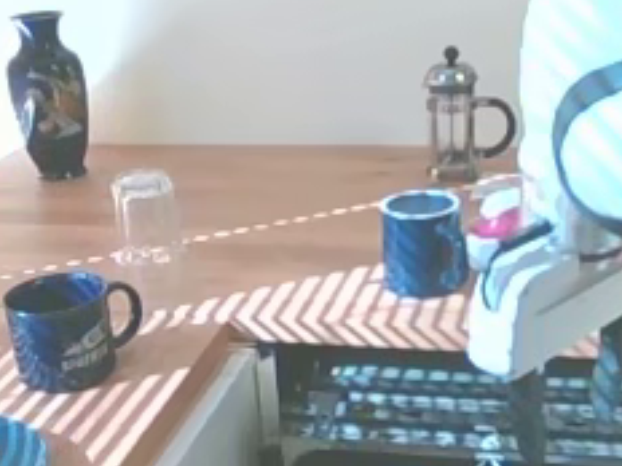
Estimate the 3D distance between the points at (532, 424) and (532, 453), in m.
0.03
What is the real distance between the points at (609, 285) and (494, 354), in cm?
11.6
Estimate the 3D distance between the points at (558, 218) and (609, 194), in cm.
13.4
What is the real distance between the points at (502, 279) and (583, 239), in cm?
6.2
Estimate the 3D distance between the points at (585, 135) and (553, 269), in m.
0.16
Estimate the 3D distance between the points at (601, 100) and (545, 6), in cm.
12.4
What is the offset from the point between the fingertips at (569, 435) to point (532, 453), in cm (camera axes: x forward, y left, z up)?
-3.2, 3.6, -0.9
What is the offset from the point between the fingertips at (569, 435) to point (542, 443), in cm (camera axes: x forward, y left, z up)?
-4.3, 3.1, 0.0
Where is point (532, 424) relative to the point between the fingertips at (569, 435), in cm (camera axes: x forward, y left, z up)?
-5.1, 4.0, 1.5
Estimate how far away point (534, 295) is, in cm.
70.3
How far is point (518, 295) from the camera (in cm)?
69.1
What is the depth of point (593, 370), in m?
0.83
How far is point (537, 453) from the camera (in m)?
0.78
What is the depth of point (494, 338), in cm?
70.3
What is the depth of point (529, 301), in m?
0.70
